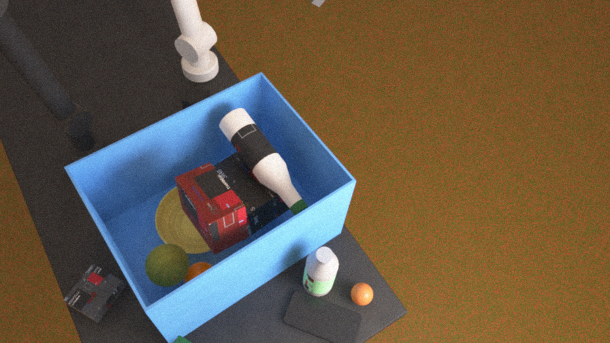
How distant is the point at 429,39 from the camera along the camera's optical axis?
2.563 m

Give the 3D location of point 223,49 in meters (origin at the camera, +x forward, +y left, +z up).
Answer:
(2.438, 0.399, 0.600)

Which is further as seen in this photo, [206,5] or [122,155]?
[206,5]

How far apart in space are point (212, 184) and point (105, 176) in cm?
22.6

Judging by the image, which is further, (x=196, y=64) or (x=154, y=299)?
(x=196, y=64)

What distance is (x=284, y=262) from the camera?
0.966 meters

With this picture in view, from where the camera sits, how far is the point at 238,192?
94.2 centimetres

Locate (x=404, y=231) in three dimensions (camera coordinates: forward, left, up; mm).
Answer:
(1984, -396, -238)

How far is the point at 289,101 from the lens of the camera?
2.292 m

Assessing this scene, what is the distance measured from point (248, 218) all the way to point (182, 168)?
0.226 meters

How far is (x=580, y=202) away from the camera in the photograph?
2.105 metres

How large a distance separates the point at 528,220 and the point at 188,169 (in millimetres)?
1538

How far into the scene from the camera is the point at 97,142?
1092mm

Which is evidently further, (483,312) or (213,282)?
(483,312)

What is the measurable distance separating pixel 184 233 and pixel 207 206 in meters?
0.241

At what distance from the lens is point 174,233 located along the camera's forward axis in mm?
1016

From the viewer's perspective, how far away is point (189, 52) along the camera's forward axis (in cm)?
116.4
